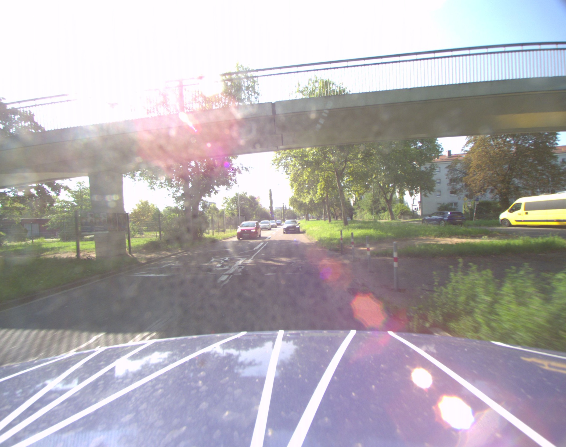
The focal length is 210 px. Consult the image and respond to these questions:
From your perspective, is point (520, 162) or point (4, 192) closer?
point (4, 192)

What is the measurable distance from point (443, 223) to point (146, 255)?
25386mm

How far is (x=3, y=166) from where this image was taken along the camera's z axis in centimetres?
846

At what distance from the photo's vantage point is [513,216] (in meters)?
17.4

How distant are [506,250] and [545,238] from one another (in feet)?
24.1

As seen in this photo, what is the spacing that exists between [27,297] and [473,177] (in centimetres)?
3766

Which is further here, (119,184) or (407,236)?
(407,236)

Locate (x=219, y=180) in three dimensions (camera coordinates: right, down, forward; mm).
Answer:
(-4993, -3399, 16582)

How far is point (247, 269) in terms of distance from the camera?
727 cm

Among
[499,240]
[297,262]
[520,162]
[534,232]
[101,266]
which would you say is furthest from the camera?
[520,162]

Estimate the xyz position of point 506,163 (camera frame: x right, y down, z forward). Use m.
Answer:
(25.01, -6.73, 24.07)

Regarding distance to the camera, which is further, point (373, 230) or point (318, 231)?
point (318, 231)

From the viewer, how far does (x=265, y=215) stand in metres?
64.0

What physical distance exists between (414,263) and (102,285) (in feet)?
31.4

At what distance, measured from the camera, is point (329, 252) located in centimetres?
1068

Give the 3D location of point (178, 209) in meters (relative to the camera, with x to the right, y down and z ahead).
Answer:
(-7.48, -1.00, 15.15)

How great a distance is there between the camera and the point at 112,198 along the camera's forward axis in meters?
9.58

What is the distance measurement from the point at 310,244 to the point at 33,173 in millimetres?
14976

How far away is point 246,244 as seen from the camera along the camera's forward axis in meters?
14.9

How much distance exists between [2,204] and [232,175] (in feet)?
51.4

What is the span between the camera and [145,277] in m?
6.62

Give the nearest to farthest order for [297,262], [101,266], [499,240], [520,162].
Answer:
[101,266] < [297,262] < [499,240] < [520,162]

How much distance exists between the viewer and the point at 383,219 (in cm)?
5930
